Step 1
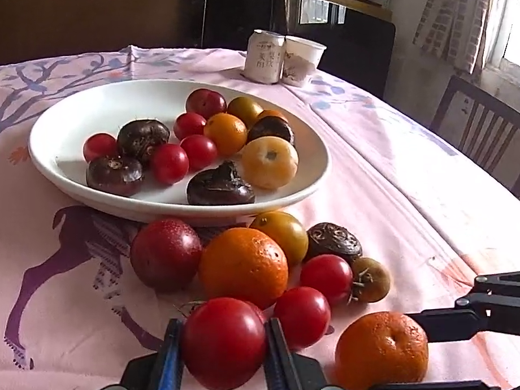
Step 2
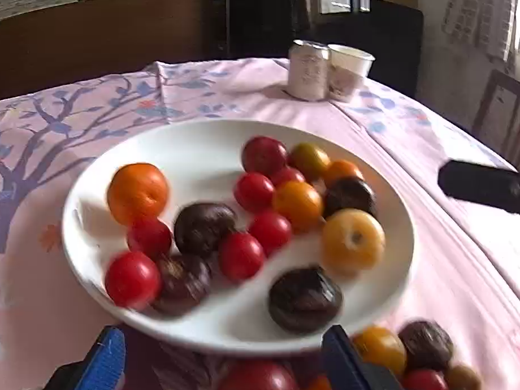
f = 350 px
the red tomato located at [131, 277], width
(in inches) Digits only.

1.1

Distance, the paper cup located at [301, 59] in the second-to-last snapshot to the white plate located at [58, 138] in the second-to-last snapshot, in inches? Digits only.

17.4

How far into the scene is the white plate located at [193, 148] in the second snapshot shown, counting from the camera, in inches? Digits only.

12.7

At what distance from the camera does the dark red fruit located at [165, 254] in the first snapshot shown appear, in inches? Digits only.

6.8

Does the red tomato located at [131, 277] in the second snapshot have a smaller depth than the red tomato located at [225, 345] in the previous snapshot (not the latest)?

No.

